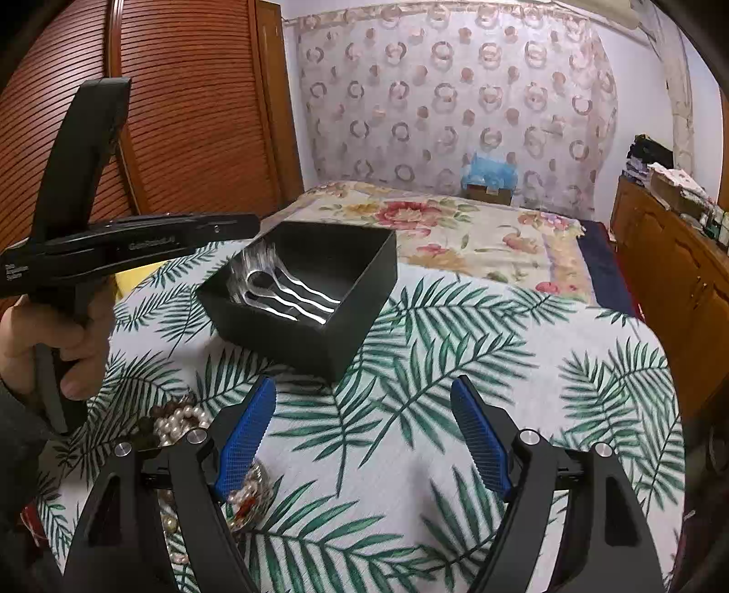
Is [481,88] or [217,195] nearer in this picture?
[217,195]

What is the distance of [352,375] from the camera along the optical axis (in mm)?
194

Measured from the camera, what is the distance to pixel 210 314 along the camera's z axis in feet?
0.69

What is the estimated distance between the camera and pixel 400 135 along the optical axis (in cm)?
177.7

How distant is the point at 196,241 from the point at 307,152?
2.33 meters

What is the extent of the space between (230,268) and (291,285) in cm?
6.8

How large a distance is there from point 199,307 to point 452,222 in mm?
982

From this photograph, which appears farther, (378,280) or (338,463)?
(378,280)

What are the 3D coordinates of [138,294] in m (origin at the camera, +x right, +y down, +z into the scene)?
(-0.339, -0.007, 0.324)

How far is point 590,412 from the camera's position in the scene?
137mm

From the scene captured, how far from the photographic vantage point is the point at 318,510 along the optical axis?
0.12 meters

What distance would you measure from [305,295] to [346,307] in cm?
10.1

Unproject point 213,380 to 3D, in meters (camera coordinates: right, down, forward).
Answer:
(-0.123, 0.067, 0.198)

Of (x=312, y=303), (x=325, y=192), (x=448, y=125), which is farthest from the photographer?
(x=448, y=125)

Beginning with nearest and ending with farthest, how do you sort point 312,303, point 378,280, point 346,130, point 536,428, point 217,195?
1. point 536,428
2. point 378,280
3. point 312,303
4. point 217,195
5. point 346,130

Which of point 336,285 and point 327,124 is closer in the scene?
point 336,285

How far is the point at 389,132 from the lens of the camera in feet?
5.88

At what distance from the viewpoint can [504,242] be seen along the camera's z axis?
901mm

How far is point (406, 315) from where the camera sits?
0.24 m

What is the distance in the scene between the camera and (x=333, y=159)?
2.08 meters

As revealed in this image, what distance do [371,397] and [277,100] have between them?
2.23 metres

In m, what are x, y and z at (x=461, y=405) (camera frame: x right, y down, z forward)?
(0.038, 0.042, 0.100)

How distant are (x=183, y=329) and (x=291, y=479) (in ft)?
0.66
